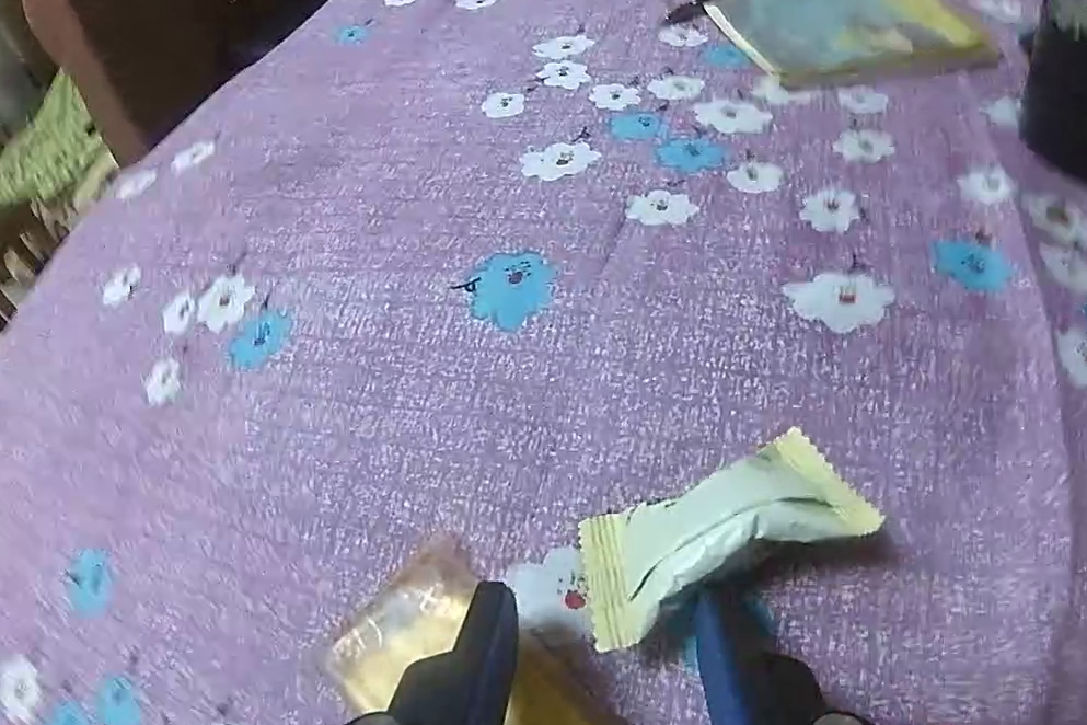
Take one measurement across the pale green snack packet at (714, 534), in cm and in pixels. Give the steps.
True size ≈ 5.7 cm
Edges: (586, 595), (839, 475)
Size in pixels = √((839 - 586)² + (595 - 475)²) = 280 px
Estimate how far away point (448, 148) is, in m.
0.230
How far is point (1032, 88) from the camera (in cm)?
17.7
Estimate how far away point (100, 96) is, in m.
0.830
